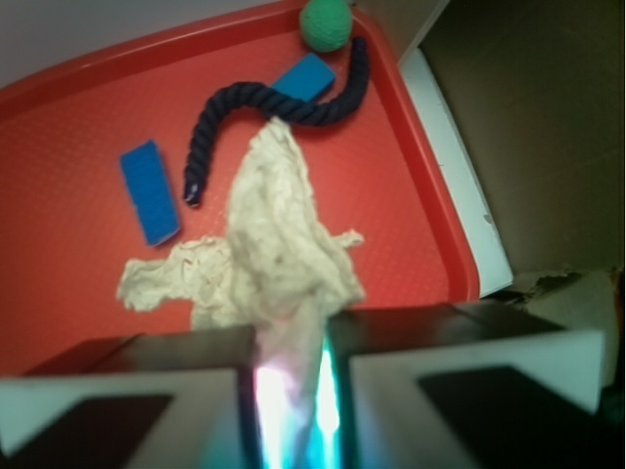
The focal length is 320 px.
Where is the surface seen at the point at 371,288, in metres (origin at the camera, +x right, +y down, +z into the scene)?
(0.058, 0.039, 0.252)

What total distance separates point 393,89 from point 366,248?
5.28 inches

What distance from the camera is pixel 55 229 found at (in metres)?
0.227

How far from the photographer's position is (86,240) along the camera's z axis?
228 millimetres

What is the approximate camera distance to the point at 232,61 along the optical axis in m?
0.257

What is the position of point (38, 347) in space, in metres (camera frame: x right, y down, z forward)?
(-0.185, 0.077, 0.215)

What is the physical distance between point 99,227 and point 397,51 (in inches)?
10.94

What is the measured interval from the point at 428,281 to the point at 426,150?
0.349 ft

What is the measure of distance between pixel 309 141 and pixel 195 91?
0.098m

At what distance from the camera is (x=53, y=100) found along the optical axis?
236 millimetres

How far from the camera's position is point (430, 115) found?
0.946ft

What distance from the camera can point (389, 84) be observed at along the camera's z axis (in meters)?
0.264

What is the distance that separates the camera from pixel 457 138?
0.289 m

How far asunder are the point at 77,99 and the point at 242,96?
5.19 inches

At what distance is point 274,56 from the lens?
0.262 meters

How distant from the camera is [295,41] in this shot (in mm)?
266

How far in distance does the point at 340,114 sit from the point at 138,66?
0.163 m

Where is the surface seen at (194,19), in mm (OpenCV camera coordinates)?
(-82, -175, 245)
